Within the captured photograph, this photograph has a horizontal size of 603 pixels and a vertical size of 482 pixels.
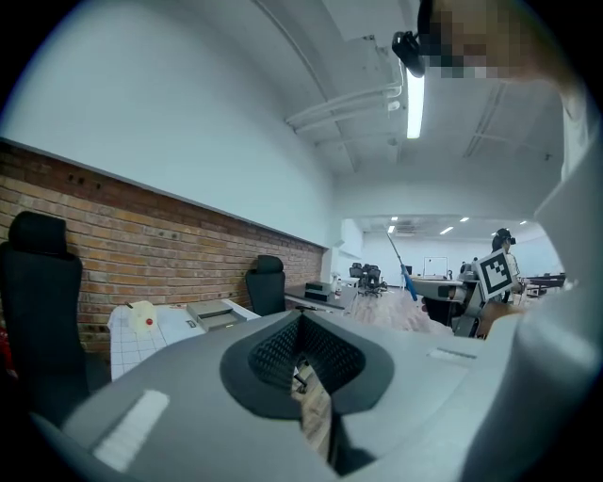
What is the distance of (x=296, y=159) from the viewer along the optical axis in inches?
65.38

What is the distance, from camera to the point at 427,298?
0.694 feet

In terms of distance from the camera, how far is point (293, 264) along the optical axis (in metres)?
1.91

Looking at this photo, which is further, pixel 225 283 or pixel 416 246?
pixel 416 246

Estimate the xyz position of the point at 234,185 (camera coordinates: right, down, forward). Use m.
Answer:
(-0.491, -0.404, 0.955)

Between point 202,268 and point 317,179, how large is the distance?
2075 millimetres

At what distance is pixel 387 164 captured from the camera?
2.50 metres

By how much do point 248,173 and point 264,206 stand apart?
0.32m

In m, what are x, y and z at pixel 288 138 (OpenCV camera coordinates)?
(-0.146, -1.234, 1.503)

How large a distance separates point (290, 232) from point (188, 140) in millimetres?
1255

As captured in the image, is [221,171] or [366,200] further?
[366,200]

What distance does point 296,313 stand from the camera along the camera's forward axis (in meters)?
0.10

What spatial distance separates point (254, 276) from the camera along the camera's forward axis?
1203mm

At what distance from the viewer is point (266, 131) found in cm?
117.9

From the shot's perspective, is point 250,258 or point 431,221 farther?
point 431,221

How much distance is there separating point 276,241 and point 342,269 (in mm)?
3330

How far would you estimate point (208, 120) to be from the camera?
69.5 cm

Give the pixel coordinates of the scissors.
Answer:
(402,266)

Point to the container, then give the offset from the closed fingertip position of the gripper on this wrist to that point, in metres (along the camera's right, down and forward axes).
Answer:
(215,313), offset (-0.503, 0.373, 0.589)
